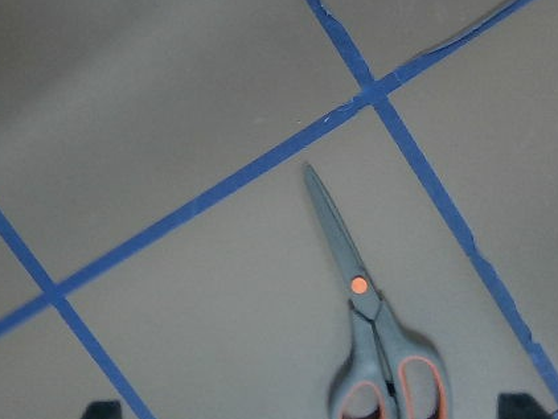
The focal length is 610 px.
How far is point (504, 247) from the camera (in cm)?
36.9
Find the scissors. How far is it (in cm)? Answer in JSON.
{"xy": [392, 376], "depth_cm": 38.1}
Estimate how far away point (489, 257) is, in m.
0.371
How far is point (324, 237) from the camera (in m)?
0.376
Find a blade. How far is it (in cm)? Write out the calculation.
Location: (344, 250)
Edges: (308, 164), (355, 277)
Apparent span = √((355 − 308)² + (277 − 164)²) = 122 px
True span ≈ 7.5 cm
Distance = focal length × true span / apparent span = 610 × 7.5 / 122 = 37.5 cm
